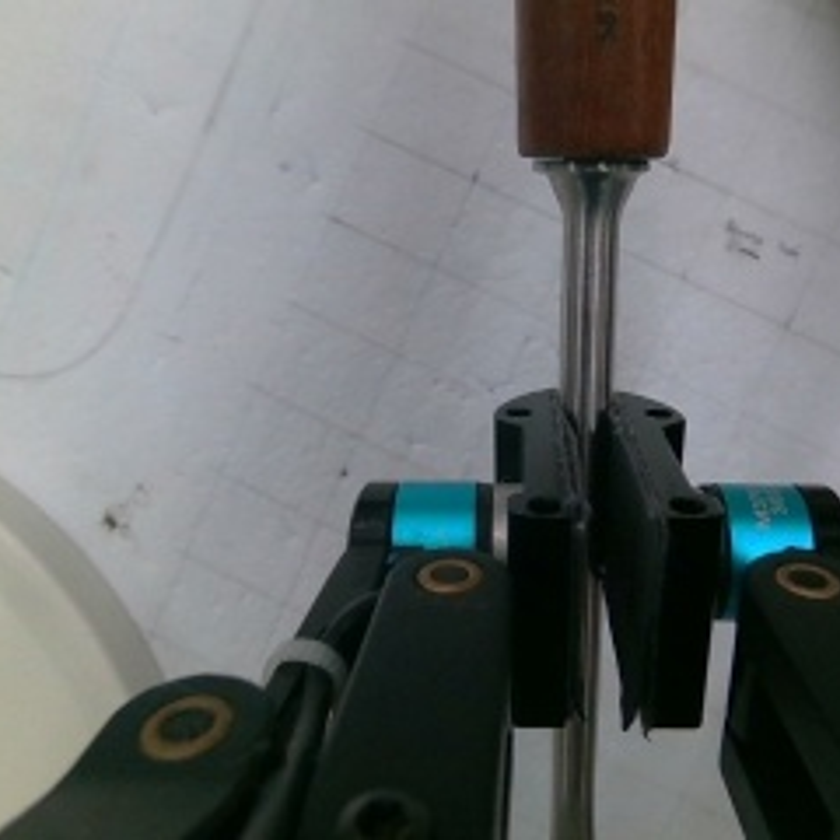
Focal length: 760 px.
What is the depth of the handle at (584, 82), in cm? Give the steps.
Real span ≈ 1.7 cm
Opposite edges: (519, 82), (670, 82)
Span in pixels = 670 - 519 = 151 px
Distance = focal length × real span / span in pixels = 760 × 1.7 / 151 = 8.6 cm
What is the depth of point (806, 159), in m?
0.15
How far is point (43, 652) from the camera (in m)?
0.15
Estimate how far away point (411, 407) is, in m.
0.16
